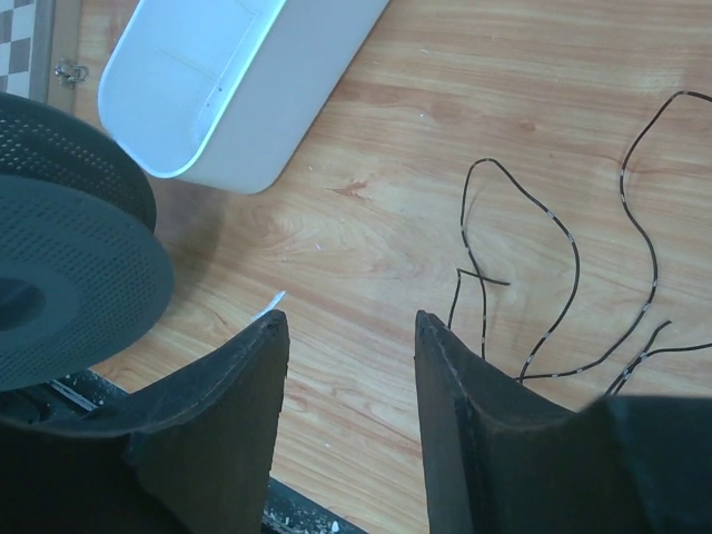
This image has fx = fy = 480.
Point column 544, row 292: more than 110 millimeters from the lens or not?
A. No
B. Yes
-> B.
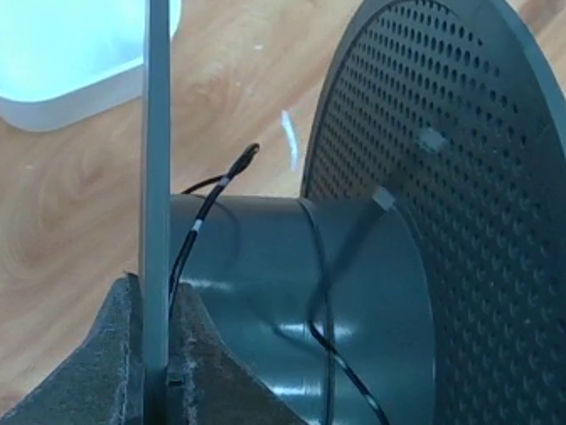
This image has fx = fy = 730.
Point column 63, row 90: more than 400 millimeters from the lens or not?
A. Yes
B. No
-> B.
